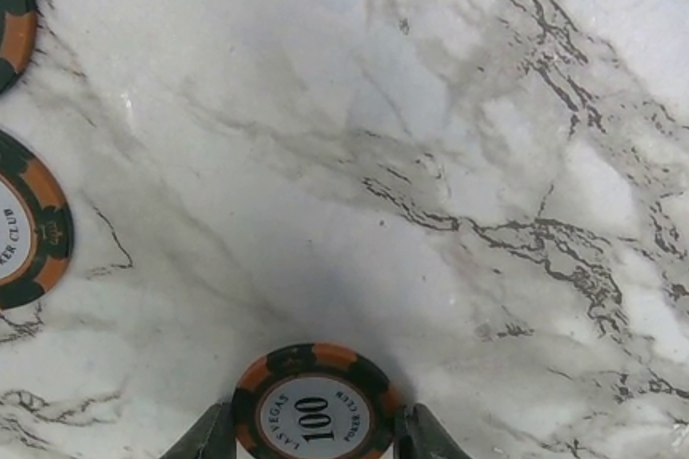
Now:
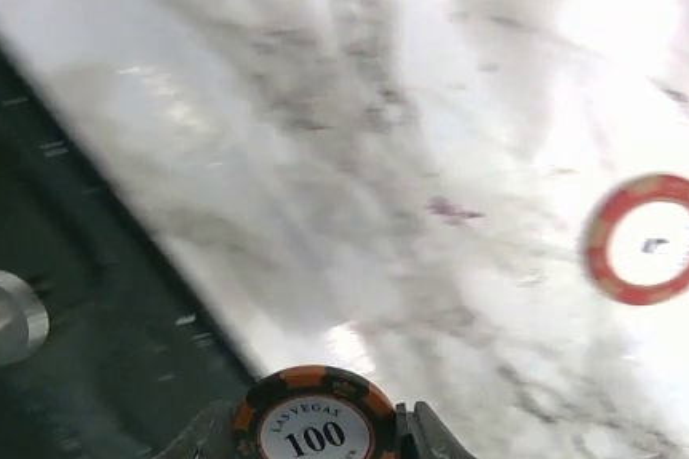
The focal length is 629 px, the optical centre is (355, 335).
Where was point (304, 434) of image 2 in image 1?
moved
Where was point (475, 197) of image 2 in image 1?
out of view
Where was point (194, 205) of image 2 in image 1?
out of view
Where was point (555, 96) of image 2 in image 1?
out of view
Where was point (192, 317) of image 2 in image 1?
out of view
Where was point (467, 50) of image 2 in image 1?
out of view
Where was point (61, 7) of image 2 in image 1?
out of view
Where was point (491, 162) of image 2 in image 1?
out of view
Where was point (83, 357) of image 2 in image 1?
out of view
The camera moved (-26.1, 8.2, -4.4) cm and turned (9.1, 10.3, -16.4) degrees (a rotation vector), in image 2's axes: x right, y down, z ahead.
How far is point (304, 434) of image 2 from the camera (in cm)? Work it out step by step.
Same point in image 1: it moved, so can't triangulate
Depth ≈ 14.0 cm
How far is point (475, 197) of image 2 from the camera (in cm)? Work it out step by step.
Same point in image 1: out of view, so can't triangulate
Depth ≈ 18.1 cm
